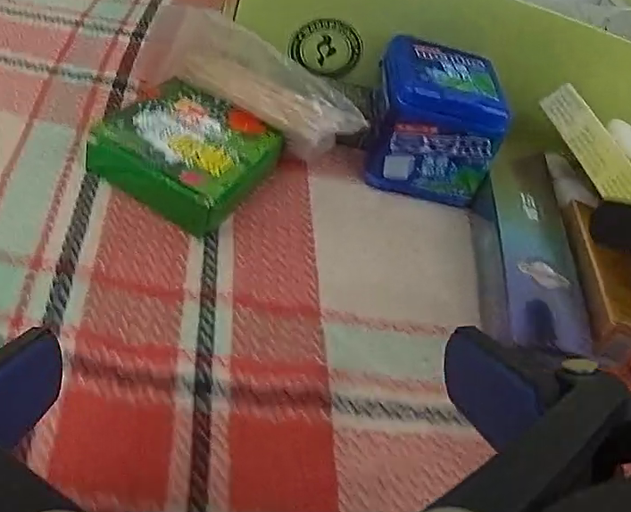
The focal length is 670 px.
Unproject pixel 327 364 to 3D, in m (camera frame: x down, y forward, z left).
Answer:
(0.036, 0.220, -0.004)

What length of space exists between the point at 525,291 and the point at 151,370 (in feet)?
0.456

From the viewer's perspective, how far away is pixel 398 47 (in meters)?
0.289

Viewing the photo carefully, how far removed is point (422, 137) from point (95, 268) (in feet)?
0.480

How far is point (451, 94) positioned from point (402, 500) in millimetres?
164

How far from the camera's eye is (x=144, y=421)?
18.3 centimetres

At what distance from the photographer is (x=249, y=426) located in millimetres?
194

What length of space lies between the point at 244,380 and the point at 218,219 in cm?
6.9

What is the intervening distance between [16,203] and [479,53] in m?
0.225

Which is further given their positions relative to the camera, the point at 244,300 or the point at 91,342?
the point at 244,300

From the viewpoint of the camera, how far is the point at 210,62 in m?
0.266

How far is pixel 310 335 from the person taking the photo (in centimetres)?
22.7

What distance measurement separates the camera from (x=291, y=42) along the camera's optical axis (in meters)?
0.304

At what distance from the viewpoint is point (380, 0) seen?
288mm

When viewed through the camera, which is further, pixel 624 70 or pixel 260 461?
pixel 624 70

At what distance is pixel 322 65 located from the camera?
0.313 m

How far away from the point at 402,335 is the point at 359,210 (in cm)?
6.8

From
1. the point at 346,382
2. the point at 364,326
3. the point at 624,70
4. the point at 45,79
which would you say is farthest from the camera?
the point at 624,70

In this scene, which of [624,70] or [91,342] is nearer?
[91,342]

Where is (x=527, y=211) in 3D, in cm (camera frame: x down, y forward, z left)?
(-1.8, 28.3, -9.4)

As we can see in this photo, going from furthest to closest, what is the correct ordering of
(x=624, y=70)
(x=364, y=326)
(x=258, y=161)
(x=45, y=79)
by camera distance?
(x=624, y=70) > (x=45, y=79) > (x=258, y=161) > (x=364, y=326)

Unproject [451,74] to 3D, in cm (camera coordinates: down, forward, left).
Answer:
(-7.8, 28.0, -6.1)

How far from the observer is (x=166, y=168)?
237 millimetres
